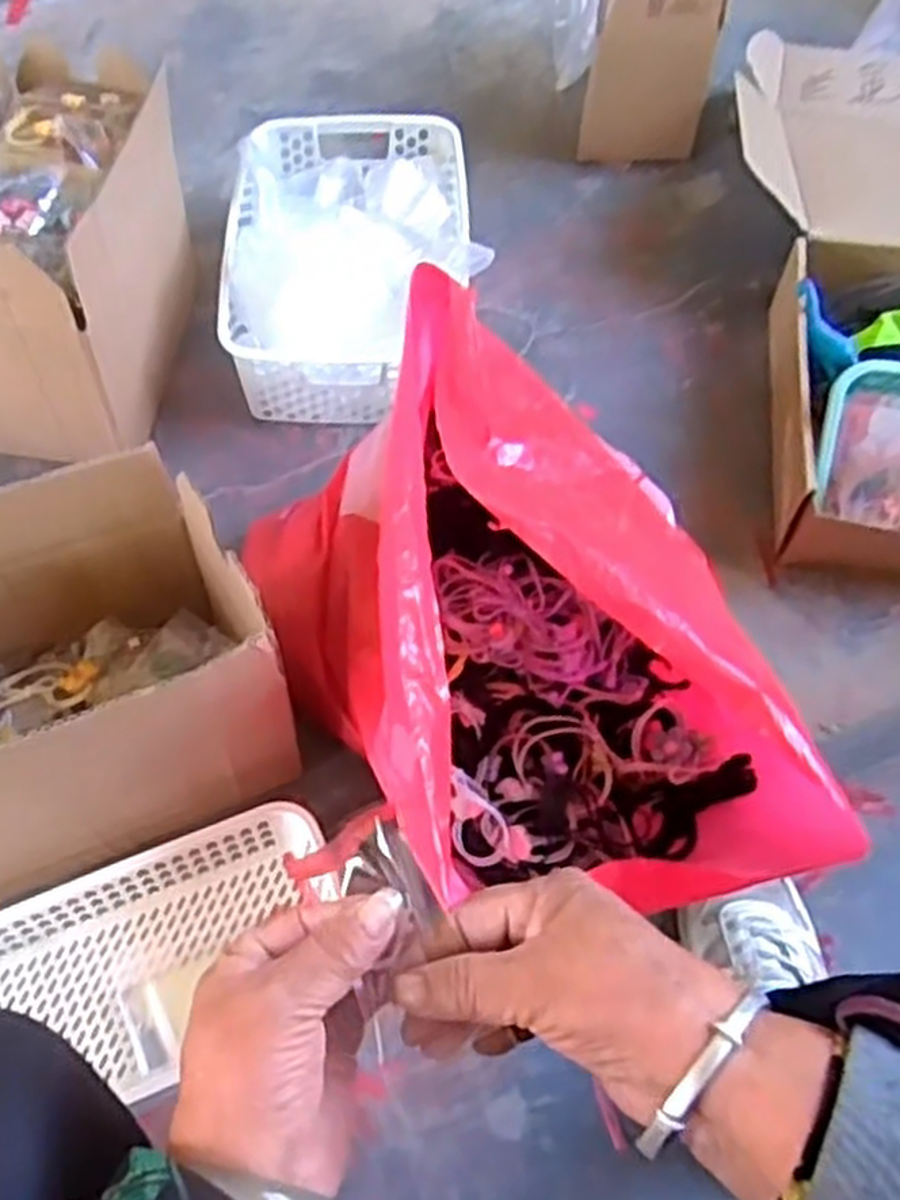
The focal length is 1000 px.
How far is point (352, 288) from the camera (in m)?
0.81
